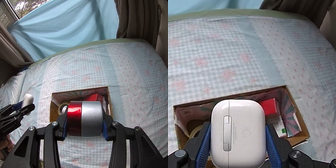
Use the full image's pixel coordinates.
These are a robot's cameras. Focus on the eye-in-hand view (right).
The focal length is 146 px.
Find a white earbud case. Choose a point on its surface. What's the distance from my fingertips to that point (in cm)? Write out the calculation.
Where the fingertips would meet: at (238, 127), depth: about 13.1 cm
White earbud case: at (238, 134), depth: about 9.4 cm
Forward = object depth - fingertip depth = 9.4 - 13.1 = -3.7 cm
Right of the fingertips: about 0.0 cm
Down from the fingertips: about -0.5 cm
Straight-line distance = sqrt(forward^2 + right^2 + down^2) = sqrt((-3.7)^2 + 0.0^2 + (-0.5)^2) = 3.7 cm
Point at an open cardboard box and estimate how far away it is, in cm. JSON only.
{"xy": [300, 120], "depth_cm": 36.5}
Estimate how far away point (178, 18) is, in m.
0.596
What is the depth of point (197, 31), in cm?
56.6
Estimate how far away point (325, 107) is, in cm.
50.9
